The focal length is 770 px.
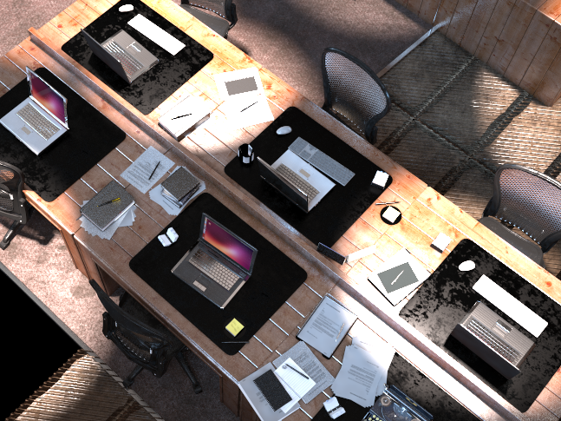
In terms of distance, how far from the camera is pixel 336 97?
5260 mm

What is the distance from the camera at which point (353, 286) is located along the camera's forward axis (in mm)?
4417

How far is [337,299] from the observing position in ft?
14.7

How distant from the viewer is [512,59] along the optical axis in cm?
608

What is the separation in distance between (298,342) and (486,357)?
3.34 ft

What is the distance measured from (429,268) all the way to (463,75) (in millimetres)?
2242

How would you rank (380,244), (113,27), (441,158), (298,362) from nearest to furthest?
(298,362)
(380,244)
(113,27)
(441,158)

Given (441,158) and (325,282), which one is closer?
(325,282)

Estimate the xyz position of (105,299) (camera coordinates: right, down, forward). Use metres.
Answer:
(-0.93, 0.47, 4.03)

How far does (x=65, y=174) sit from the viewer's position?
4.75 meters

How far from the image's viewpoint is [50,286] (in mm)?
5170

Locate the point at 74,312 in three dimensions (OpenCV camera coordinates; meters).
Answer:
(-1.39, 0.69, 5.09)

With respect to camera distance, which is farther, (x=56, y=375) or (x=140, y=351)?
(x=56, y=375)

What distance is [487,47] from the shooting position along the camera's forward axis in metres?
6.18

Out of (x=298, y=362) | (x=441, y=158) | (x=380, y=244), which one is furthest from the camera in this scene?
(x=441, y=158)

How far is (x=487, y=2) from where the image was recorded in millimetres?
5882

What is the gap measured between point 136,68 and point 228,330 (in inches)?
76.8

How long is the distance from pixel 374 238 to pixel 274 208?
63 centimetres

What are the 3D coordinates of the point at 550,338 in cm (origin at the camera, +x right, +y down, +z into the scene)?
(151, 72, 443)

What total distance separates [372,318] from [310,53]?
2.63 m

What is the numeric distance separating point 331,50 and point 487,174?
5.46 ft

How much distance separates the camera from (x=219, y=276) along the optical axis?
4.46 m
